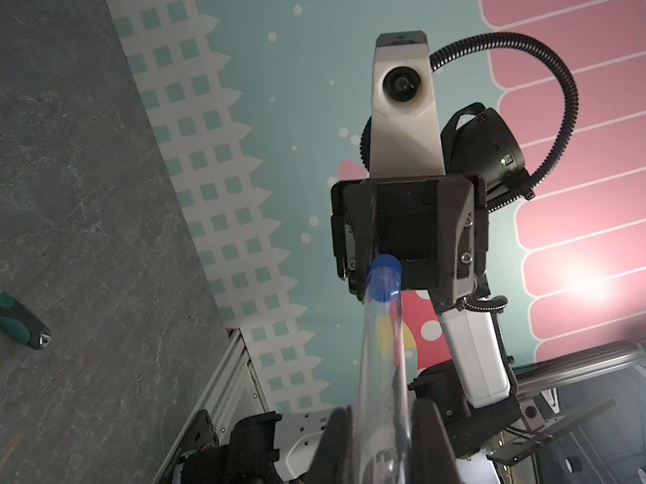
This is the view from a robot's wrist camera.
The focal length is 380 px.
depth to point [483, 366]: 432 mm
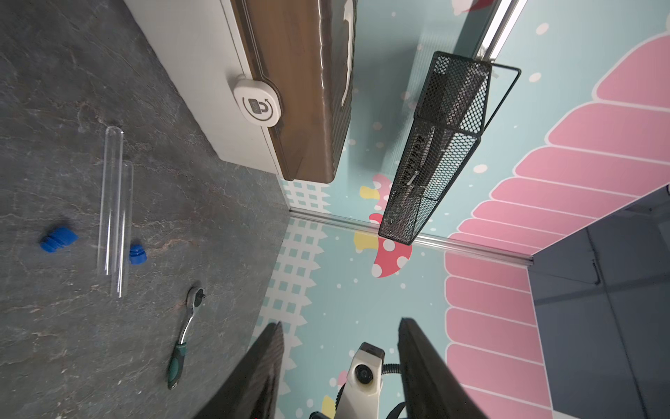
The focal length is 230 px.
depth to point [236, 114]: 303 mm
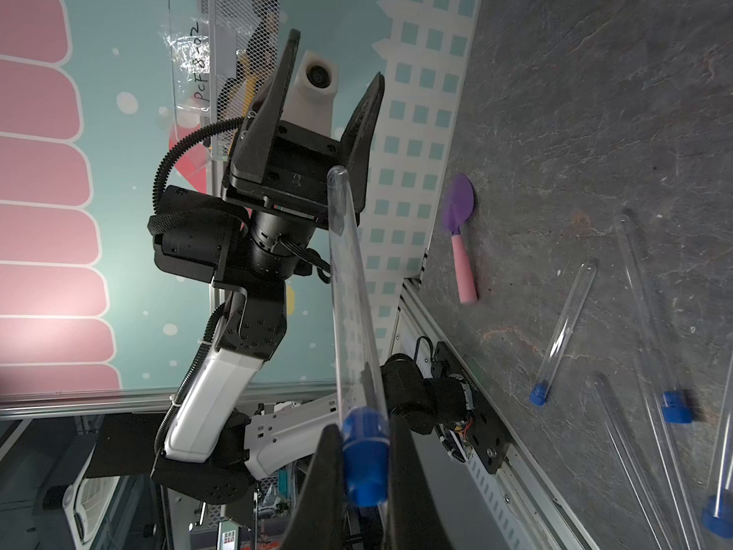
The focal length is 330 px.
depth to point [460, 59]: 622 mm
